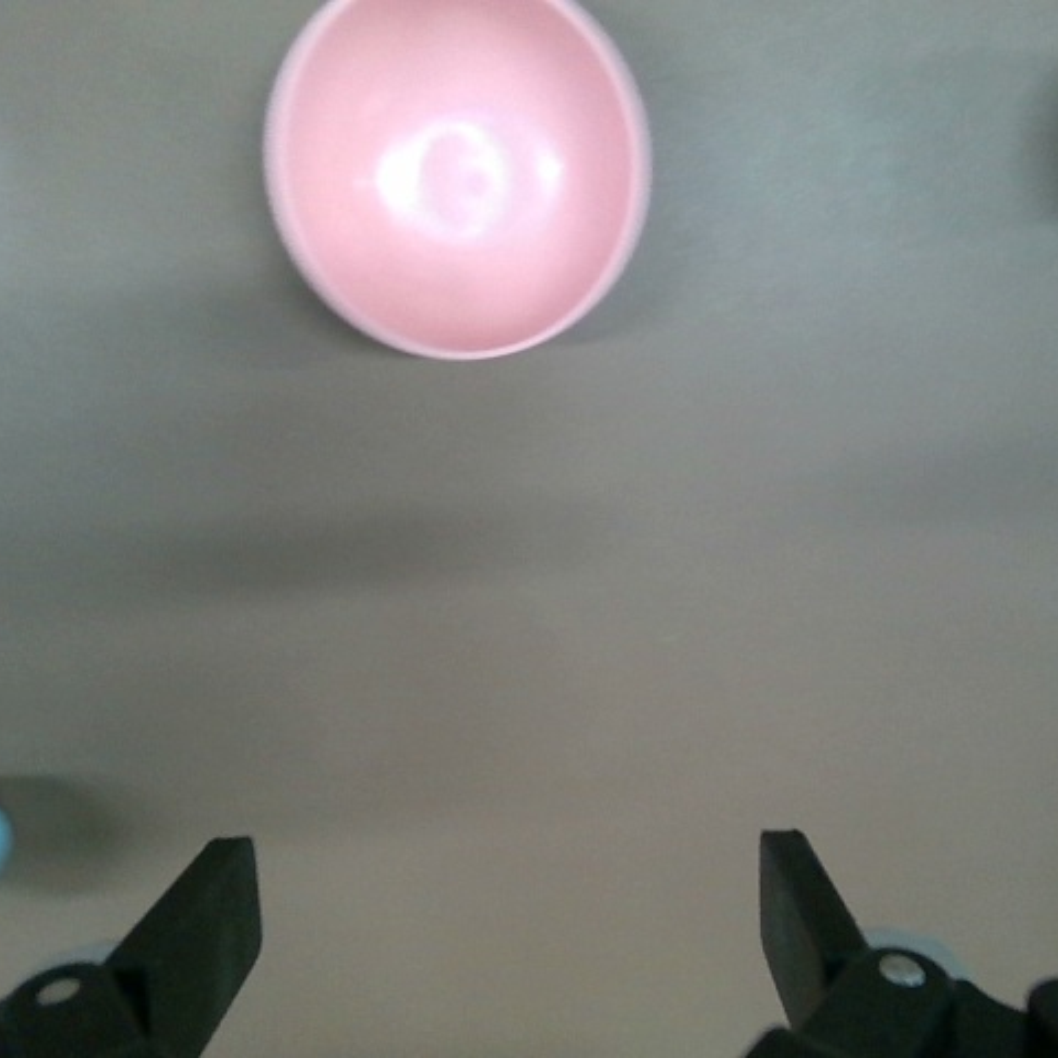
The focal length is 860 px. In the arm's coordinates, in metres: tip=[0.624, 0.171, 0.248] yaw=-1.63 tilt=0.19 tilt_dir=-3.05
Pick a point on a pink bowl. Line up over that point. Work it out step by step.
Pink bowl: pixel (459, 175)
Where the gripper would land: (524, 498)
Error right in the picture: about -0.022 m
Error up in the picture: about 0.140 m
Picture right, in the arm's axes = (cos(yaw), sin(yaw)) = (cos(-1.63), sin(-1.63)) = (-0.059, -0.998)
Picture up, in the arm's axes = (-sin(yaw), cos(yaw)) = (0.998, -0.059)
Move = error right * picture right + error up * picture up = -0.022 * (-0.059, -0.998) + 0.140 * (0.998, -0.059) = (0.141, 0.014) m
Target = tip + move = (0.624, 0.171) + (0.141, 0.014) = (0.765, 0.185) m
Length of the move = sqrt(0.141^2 + 0.014^2) = 0.142 m
Lined up already (within 0.02 m)? 0.142 >= 0.02, so no
